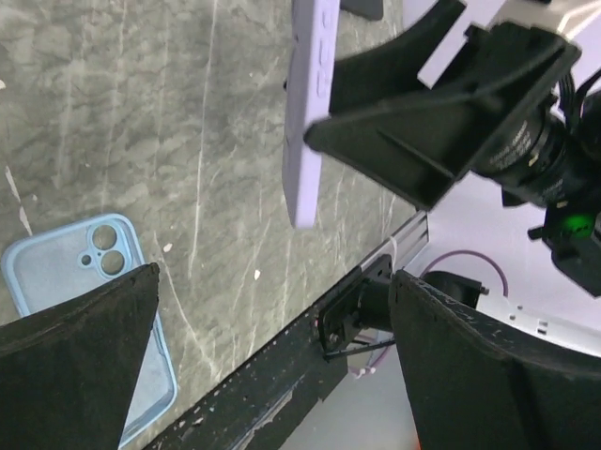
lens-to-point (286, 343) distance: 427 millimeters
greater camera distance (point (345, 309), point (314, 87)): Point (345, 309)
depth reading for point (158, 226): 291 millimeters
